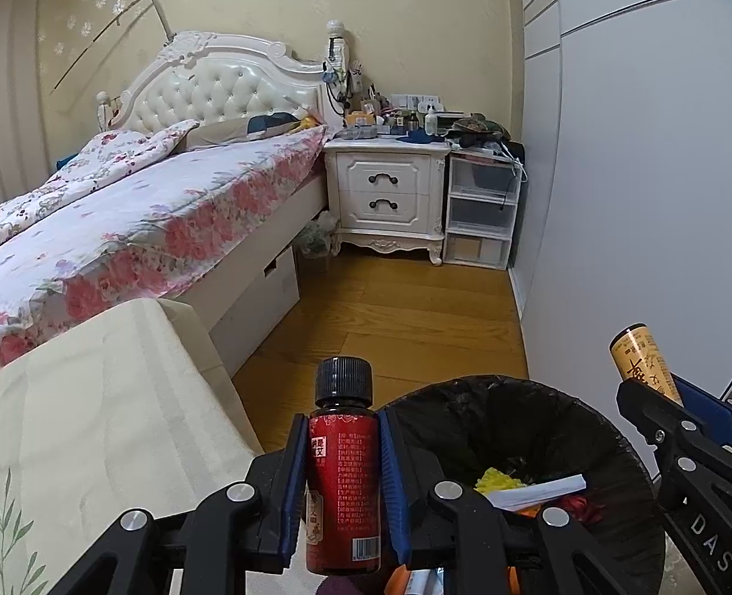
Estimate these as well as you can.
which is deeper the red bottle located at (x=343, y=491) or the tufted white headboard located at (x=222, y=90)
Format: JSON Answer: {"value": "tufted white headboard"}
How far away does the bin located at (x=623, y=439) sit from the point where this was shot? (in cm) Round it. Format: JSON Answer: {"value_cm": 22}
Distance of the bed located at (x=117, y=224) from the lens? (in cm) Round it. Format: JSON Answer: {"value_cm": 59}
Could you estimate how far the wood floor located at (x=396, y=317) is from the camera? (in cm) Round it. Format: JSON Answer: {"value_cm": 130}
Tell me the distance between the camera and the cluttered white nightstand located at (x=387, y=192). (in cm) Round it. Format: JSON Answer: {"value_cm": 150}
What depth would a depth sensor at the camera report for point (x=208, y=121)? (in cm) Round it. Format: JSON Answer: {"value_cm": 176}
how much farther is point (x=466, y=73) compared to point (x=542, y=101)
(in cm) Round it. Format: JSON Answer: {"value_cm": 48}
Which one's further back, point (x=89, y=113) or point (x=454, y=558)? Format: JSON Answer: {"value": "point (x=89, y=113)"}
